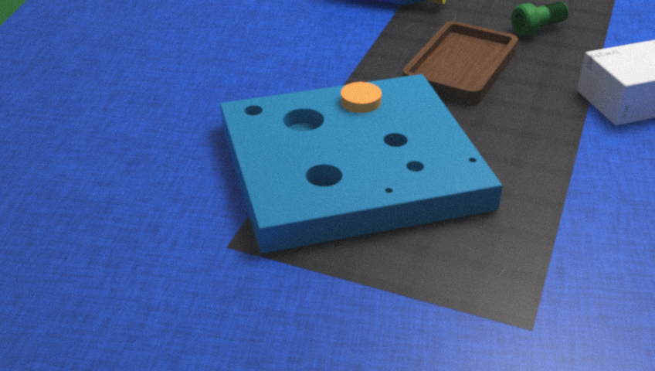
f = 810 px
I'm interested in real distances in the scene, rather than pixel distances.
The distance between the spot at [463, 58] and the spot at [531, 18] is 8.5 cm.
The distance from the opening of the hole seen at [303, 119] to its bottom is 1.4 cm.
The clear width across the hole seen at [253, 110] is 1.5 cm.
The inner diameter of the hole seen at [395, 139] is 1.9 cm.
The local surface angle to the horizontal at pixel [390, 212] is 90°.
